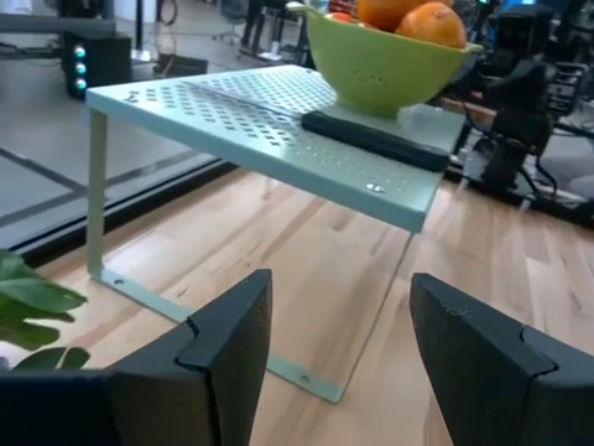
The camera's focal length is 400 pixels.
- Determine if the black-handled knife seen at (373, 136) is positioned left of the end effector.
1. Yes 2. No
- 2
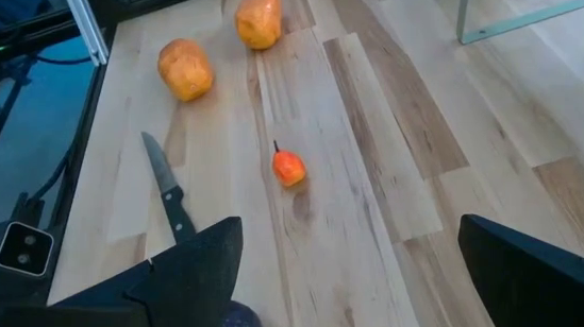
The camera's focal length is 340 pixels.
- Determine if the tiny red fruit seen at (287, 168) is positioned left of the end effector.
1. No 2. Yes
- 2
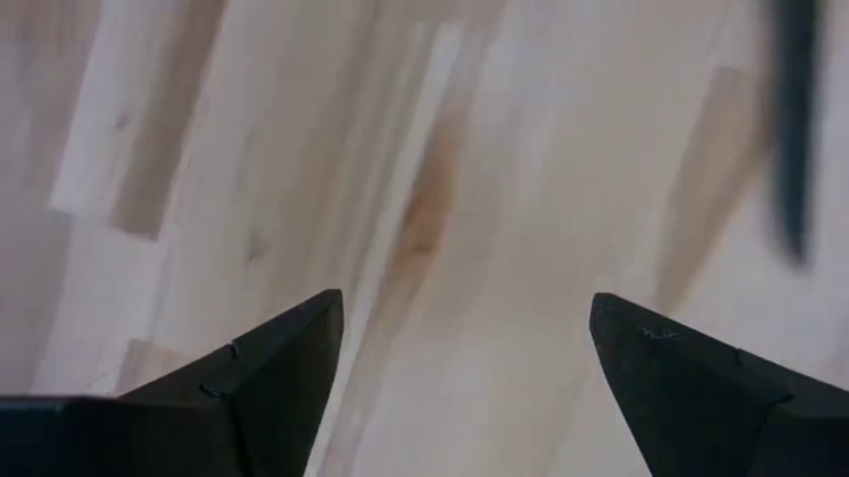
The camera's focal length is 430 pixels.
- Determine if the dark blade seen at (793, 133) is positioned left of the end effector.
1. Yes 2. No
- 2
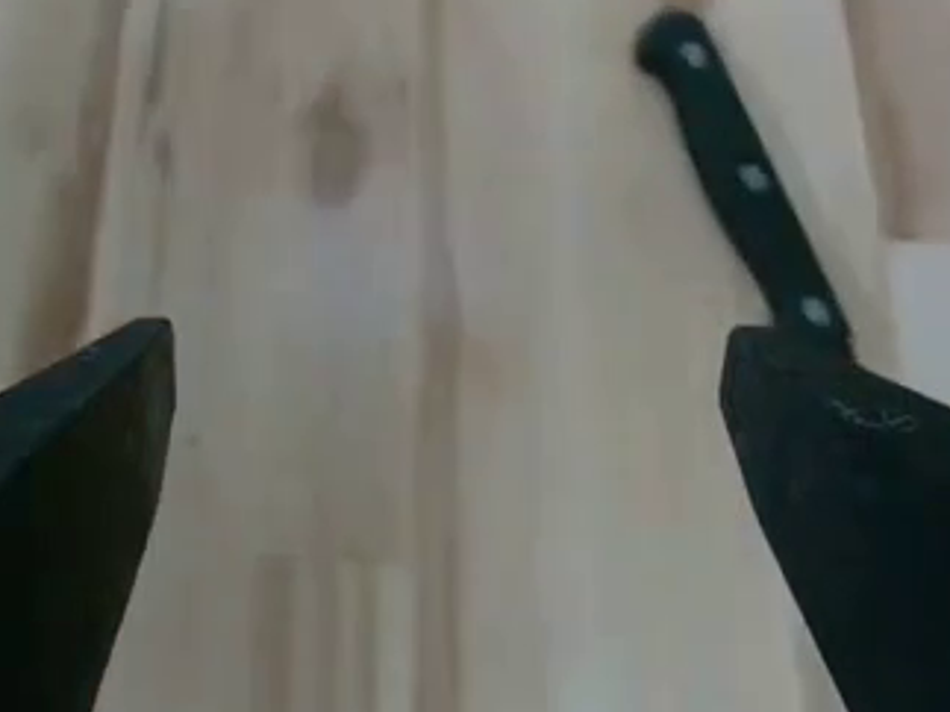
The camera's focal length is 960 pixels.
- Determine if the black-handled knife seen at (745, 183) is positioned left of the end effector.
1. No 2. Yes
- 1
